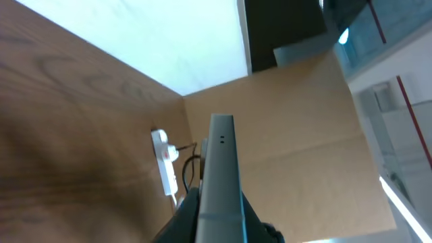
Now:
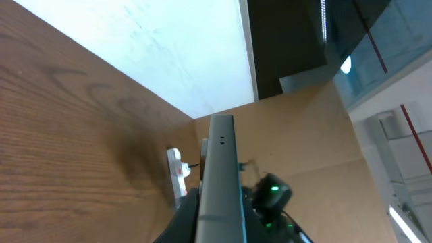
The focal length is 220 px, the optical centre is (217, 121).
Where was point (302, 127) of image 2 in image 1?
[299, 103]
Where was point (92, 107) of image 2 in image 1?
[47, 87]
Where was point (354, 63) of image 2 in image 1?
[351, 32]
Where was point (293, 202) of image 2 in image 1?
[288, 181]
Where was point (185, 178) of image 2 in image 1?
[173, 162]
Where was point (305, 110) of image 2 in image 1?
[302, 83]
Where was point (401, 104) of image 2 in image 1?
[397, 76]
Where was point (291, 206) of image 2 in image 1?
[286, 185]
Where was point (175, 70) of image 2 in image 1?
[155, 40]
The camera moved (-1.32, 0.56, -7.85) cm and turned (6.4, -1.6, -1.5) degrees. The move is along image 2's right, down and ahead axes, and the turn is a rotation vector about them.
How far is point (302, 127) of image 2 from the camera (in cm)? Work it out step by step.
Match in image 1: (299, 103)
Lens distortion: small
Corrected for the turn = (299, 103) rotated by (-6.4, 1.6, 1.5) degrees = (306, 130)
Parallax in x = 306 - 302 = 4 px, too small to triangulate
Depth by eye ≈ 108.6 cm
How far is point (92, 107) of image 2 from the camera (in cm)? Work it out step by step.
Match in image 1: (47, 87)
Lens distortion: small
Corrected for the turn = (47, 87) rotated by (-6.4, 1.6, 1.5) degrees = (59, 108)
Parallax in x = 59 - 92 = -33 px
Pixels from centre = 59 - 217 = -158 px
Depth = (focal length * move right - pixels from centre * move ahead) / parallax = (220 * (-1.32) - (-158) * (-7.85)) / (-33) = (-290.4 - 1240.3) / (-33) = -1530.7 / (-33) = 46.4 cm
